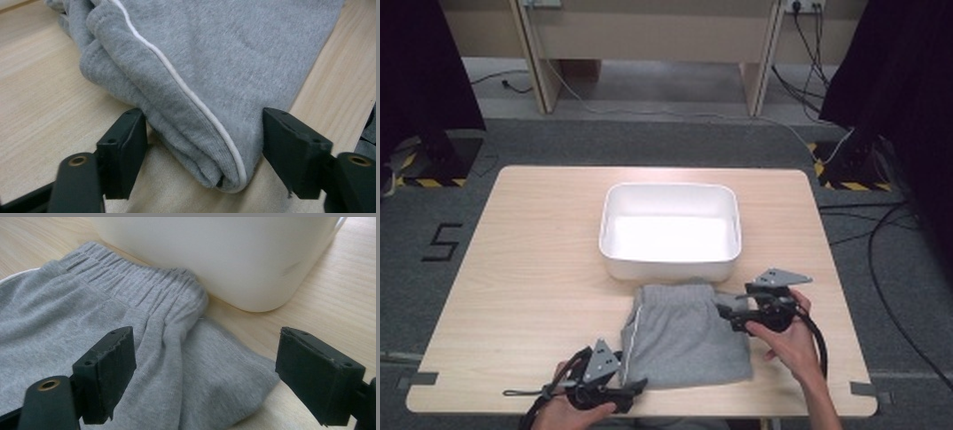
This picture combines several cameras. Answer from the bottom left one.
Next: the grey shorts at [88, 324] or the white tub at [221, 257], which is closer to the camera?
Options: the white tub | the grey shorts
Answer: the white tub
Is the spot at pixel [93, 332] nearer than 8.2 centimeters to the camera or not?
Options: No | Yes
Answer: No
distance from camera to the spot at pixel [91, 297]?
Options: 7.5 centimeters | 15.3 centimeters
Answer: 15.3 centimeters
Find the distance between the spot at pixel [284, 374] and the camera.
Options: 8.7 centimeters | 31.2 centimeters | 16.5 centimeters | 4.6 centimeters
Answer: 8.7 centimeters
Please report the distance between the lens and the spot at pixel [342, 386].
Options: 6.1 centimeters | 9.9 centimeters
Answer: 6.1 centimeters
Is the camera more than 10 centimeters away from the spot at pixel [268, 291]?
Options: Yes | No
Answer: Yes
